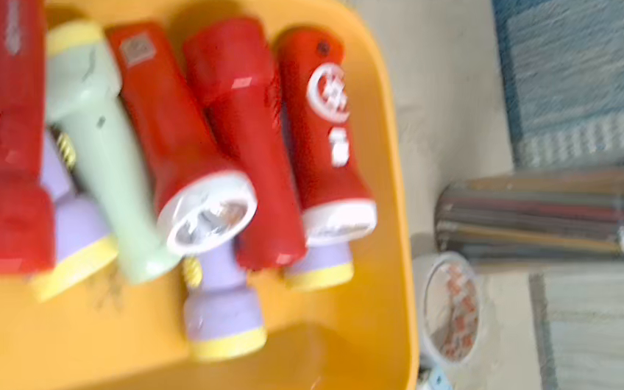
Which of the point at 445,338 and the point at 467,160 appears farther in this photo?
the point at 467,160

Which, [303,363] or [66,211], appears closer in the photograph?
[66,211]

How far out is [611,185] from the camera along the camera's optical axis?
41.6cm

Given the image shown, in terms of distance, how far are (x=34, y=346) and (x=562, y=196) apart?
40.0 centimetres

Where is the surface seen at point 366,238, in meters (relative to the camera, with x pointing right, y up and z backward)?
(0.032, -0.028, -0.343)

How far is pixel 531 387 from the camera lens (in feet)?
1.86

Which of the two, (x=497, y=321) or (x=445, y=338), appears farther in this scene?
(x=497, y=321)

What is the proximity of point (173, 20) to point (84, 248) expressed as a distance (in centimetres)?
12.1

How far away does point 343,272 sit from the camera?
0.32 meters

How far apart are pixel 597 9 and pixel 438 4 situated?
0.20 meters

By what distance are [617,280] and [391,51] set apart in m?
0.36

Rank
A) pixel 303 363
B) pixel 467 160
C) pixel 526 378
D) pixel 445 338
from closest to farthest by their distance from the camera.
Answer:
pixel 303 363 < pixel 445 338 < pixel 467 160 < pixel 526 378

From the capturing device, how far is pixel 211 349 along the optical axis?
25.4 centimetres

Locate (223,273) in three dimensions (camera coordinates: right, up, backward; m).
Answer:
(-0.050, -0.040, -0.262)

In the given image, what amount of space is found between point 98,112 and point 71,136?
0.02m

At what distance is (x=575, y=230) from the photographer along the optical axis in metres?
0.43

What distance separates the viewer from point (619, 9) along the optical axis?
607 millimetres

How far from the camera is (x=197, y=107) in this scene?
0.26 m

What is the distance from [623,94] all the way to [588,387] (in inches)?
11.92

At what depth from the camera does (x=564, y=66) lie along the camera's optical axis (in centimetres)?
63.2

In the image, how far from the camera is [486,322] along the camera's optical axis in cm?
51.9

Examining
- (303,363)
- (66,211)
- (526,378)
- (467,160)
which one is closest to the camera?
(66,211)

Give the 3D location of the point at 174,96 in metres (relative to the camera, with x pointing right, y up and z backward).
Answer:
(-0.070, 0.045, -0.245)
